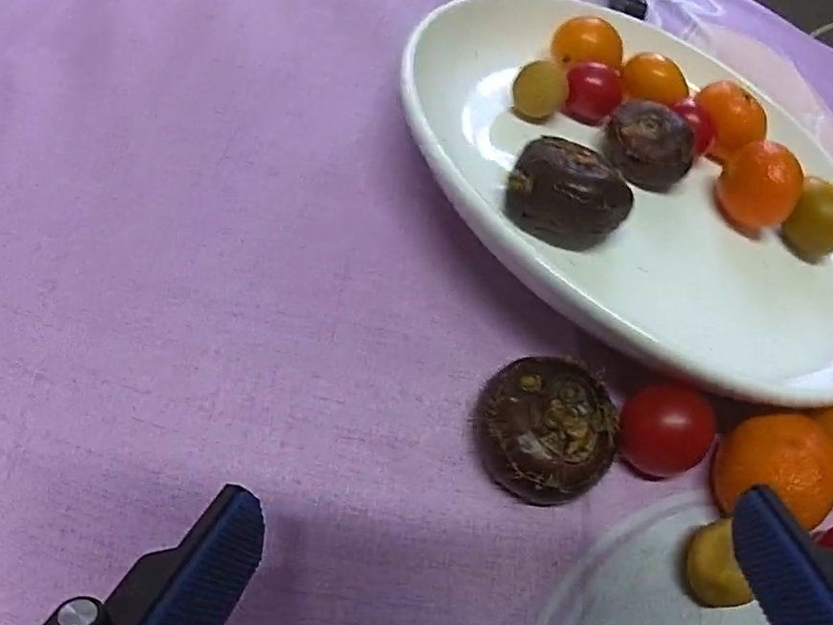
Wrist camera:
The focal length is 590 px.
**Question:** Would you mind estimating how wide the dark brown fruit @ 544,419 is? Use inches. Use a full sentence.
**Answer:** The width of the dark brown fruit @ 544,419 is 1.5 inches.

**Question:** If I drew a straight line from the white plate @ 719,307 to the dark brown fruit @ 544,419, how long would it be? Use inches. Use a full sentence.
**Answer:** The 3D distance between the white plate @ 719,307 and the dark brown fruit @ 544,419 comes to 4.3 inches.

**Question:** The white plate @ 719,307 and the red tomato @ 666,424: which of them is farther from the lens? Use a full sentence.
**Answer:** In this photo, of the white plate @ 719,307 and the red tomato @ 666,424, the more distant one is the white plate.

